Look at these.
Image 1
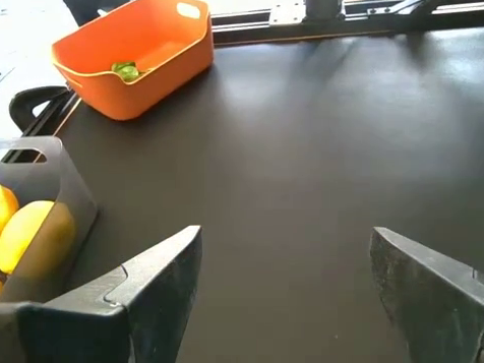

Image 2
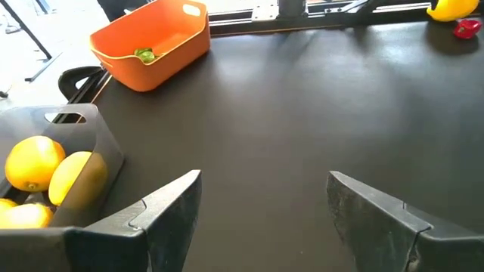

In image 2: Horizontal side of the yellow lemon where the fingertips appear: right
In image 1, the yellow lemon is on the left.
